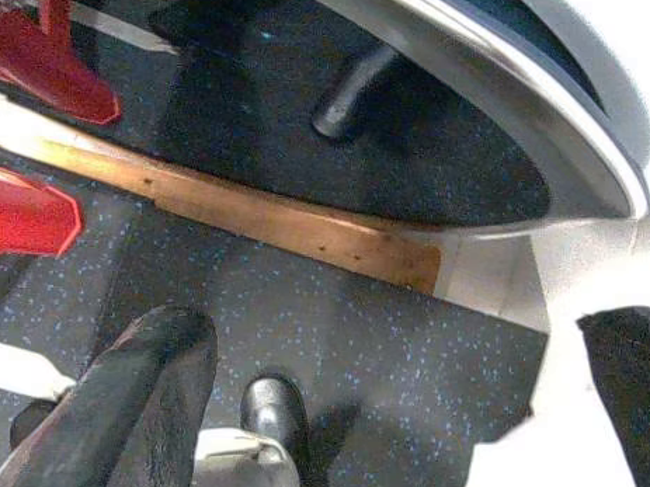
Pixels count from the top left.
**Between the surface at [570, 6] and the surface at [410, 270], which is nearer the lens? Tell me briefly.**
That would be the surface at [570, 6].

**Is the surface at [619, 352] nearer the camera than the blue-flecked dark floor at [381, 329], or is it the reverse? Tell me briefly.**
The surface at [619, 352] is nearer the lens.

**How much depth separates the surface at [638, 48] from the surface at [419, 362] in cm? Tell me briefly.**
Around 45.5 centimetres, I think.

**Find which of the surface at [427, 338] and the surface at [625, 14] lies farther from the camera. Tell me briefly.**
The surface at [427, 338], it's more distant.

